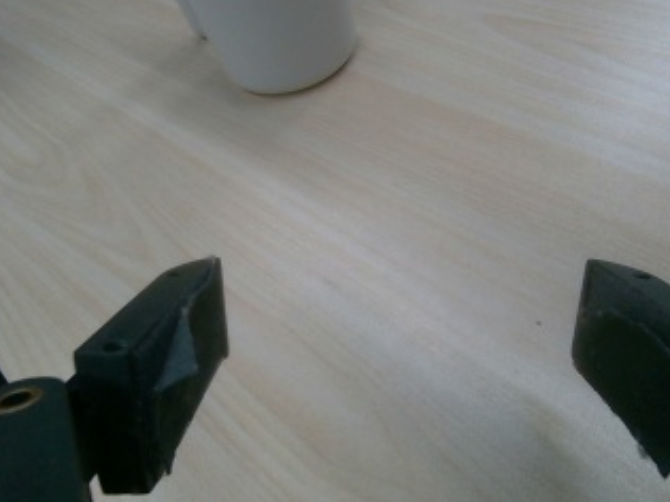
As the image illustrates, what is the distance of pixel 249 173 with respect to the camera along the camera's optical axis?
199 mm

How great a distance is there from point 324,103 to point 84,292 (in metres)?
0.129

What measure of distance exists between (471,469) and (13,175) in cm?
24.4

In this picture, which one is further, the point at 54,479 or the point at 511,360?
the point at 511,360

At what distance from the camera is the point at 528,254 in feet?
0.493

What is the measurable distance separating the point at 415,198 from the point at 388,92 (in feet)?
0.210

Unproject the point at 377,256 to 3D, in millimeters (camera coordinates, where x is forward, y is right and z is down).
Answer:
(162, 15, 2)

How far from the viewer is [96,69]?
27.4 centimetres

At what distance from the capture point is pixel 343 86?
21.8cm

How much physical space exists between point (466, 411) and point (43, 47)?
335mm

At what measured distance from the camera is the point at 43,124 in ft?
0.833

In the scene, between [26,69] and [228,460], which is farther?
[26,69]

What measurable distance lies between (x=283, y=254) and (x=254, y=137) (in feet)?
0.225

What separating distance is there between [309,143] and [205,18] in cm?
7.0

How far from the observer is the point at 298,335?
0.152 m

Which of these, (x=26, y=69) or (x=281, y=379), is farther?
(x=26, y=69)

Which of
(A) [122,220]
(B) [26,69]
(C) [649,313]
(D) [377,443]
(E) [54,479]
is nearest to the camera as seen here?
(E) [54,479]

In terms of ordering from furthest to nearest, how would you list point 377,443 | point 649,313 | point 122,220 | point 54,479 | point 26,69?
point 26,69 > point 122,220 > point 377,443 > point 649,313 > point 54,479

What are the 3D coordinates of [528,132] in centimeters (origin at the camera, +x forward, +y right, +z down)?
(17.8, 7.6, -4.7)

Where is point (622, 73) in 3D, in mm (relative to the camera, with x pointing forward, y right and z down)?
(185, 119, -74)

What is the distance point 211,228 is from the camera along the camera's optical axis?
0.611ft

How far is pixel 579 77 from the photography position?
0.620 feet

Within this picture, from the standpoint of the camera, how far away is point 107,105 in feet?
0.825
